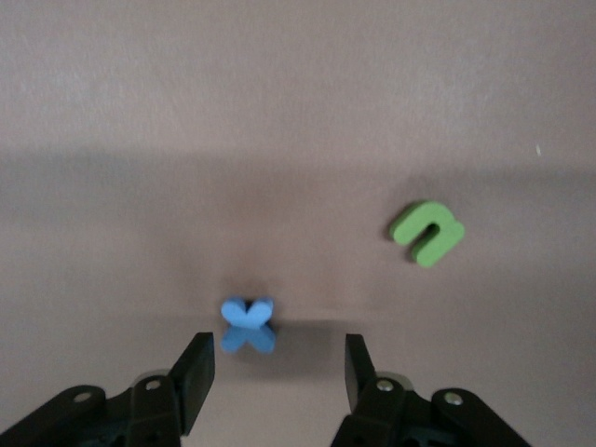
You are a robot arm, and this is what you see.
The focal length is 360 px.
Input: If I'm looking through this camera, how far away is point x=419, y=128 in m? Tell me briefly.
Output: Roughly 0.148 m.
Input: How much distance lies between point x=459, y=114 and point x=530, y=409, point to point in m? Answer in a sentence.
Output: It comes to 0.148 m.
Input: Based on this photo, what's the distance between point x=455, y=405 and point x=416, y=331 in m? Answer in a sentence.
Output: I'd say 0.067 m.
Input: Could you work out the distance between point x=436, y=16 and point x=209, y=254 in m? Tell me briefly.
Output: Straight line: 0.134 m.
